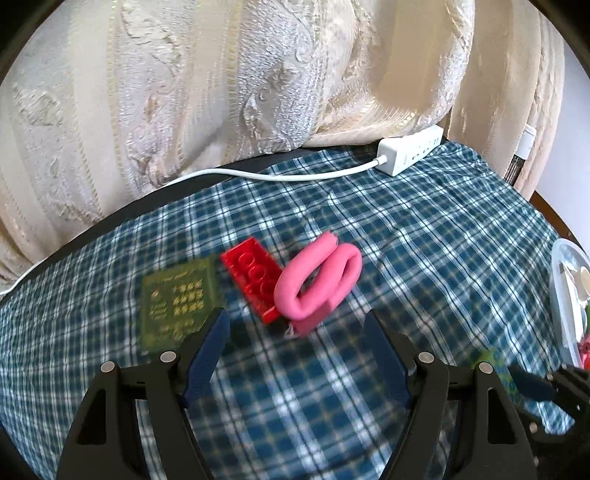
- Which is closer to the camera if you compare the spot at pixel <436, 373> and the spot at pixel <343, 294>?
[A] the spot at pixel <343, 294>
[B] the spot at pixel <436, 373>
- [B]
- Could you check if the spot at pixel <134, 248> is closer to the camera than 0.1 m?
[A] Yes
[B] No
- [B]
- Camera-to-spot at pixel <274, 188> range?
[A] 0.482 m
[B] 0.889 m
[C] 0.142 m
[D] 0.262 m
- [D]
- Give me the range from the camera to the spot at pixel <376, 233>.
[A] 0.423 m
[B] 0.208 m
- [B]
